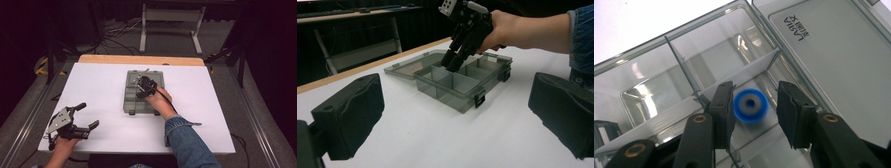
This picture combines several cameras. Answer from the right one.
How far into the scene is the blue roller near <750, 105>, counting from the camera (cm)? Roughly 12.4 centimetres.
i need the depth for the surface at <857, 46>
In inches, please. Roughly 6.0 inches.
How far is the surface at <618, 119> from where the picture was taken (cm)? Roughly 12.7 centimetres.
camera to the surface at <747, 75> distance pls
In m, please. Roughly 0.122 metres.
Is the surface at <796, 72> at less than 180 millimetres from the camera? Yes.
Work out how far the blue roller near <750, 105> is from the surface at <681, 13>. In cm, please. Roughly 11.8 centimetres.
